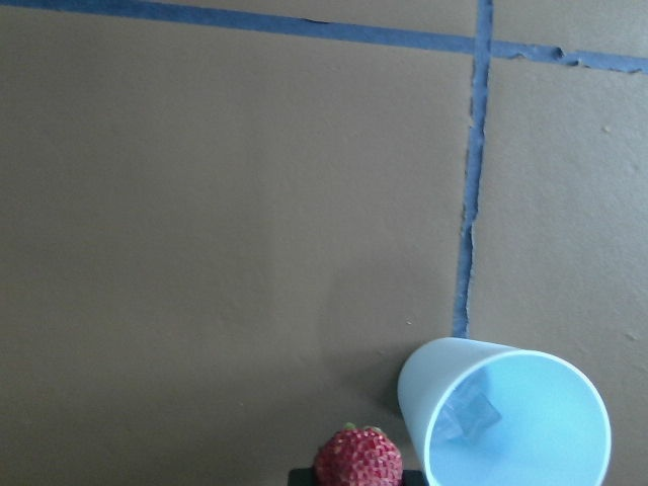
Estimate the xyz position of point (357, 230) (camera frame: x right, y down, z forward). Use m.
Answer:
(0.019, -0.009, 0.264)

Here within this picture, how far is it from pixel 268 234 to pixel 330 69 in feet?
0.321

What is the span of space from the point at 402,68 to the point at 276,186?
98 mm

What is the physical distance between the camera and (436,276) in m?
0.269

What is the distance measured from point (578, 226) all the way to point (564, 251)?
0.057 ft

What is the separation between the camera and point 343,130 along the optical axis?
0.862ft

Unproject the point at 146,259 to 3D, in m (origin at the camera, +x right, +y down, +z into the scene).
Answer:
(-0.095, 0.007, 0.252)

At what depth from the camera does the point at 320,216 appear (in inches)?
10.30

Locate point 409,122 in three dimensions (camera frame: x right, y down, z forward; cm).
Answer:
(4.8, -7.0, 26.7)

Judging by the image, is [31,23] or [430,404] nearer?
[430,404]

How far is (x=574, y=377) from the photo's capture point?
193mm

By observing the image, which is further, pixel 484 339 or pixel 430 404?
pixel 484 339

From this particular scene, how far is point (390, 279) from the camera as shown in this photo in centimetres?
26.6

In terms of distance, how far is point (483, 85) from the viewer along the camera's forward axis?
271 mm

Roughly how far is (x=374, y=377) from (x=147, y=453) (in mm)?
129

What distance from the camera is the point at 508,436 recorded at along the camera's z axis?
0.797 ft

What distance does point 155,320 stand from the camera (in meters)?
0.252

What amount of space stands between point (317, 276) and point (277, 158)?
6.9 cm

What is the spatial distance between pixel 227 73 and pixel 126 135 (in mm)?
63

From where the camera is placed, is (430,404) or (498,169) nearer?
(430,404)

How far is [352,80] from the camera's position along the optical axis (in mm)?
263
